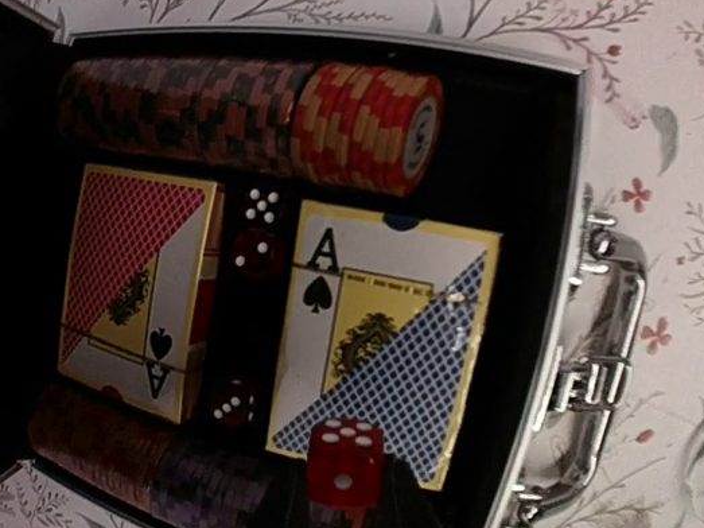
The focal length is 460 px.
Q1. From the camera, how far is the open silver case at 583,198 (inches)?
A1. 4.9 in

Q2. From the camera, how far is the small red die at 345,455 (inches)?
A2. 3.4 in

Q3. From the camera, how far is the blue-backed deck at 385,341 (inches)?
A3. 5.7 in

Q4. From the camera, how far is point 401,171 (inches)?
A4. 5.1 in

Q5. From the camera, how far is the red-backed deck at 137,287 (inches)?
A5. 6.2 in

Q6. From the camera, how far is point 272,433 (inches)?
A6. 6.1 in

